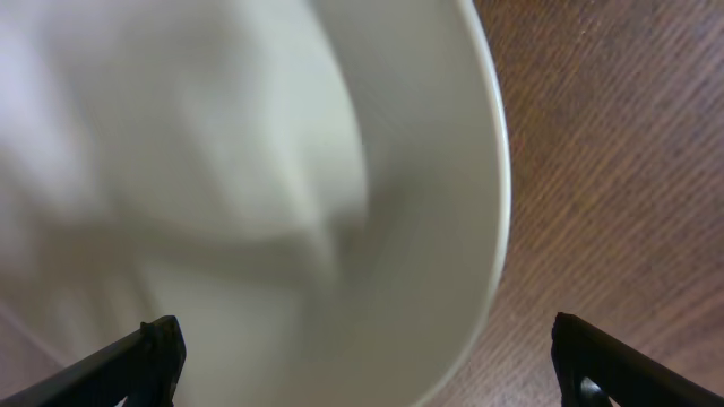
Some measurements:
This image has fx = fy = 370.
[request] Camera-wise, pixel (x=248, y=209) or pixel (x=398, y=120), which is closer?
1: pixel (x=248, y=209)
2: pixel (x=398, y=120)
[reply] 2
[request] Camera-wise, pixel (x=189, y=239) or pixel (x=370, y=139), which is closer?
1: pixel (x=189, y=239)
2: pixel (x=370, y=139)
[reply] 2
[request] Camera-wise, pixel (x=399, y=223) or pixel (x=134, y=273), which is closer?
1: pixel (x=134, y=273)
2: pixel (x=399, y=223)
[reply] 2
[request] Please report the distance between the lens and pixel (x=60, y=270).
1: 10.0 centimeters
2: 16.7 centimeters
3: 3.6 centimeters
4: 6.0 centimeters
[reply] 2
[request] What's the length of the vector from pixel (x=248, y=209) to pixel (x=189, y=239)?
1: 5.8 centimeters
2: 14.4 centimeters
3: 9.2 centimeters
4: 3.7 centimeters
[reply] 4
